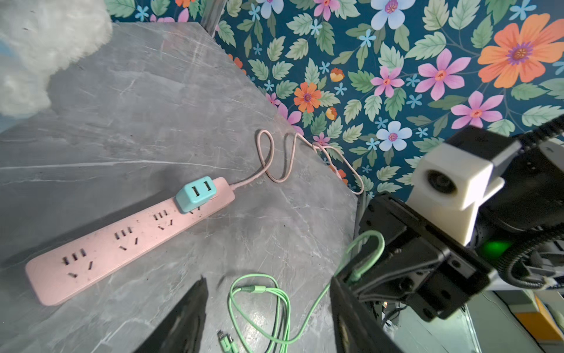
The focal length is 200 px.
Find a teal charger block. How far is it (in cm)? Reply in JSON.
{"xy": [196, 193], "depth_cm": 25.1}
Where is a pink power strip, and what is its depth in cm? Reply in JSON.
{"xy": [63, 271], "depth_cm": 18.4}
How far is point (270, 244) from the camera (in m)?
0.371
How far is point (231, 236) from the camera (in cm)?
33.1
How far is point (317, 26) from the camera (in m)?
0.522
